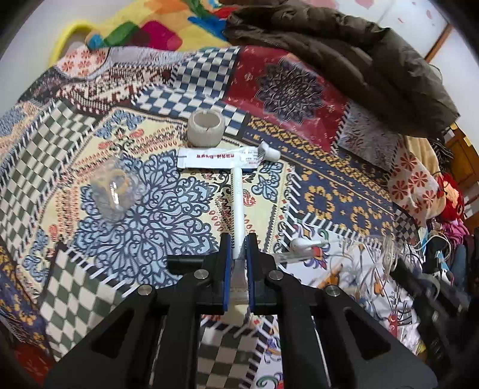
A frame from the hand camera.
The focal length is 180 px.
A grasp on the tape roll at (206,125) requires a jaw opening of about 0.037 m.
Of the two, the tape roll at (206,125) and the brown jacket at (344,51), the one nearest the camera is the tape roll.
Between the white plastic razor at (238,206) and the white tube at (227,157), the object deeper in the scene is the white tube.
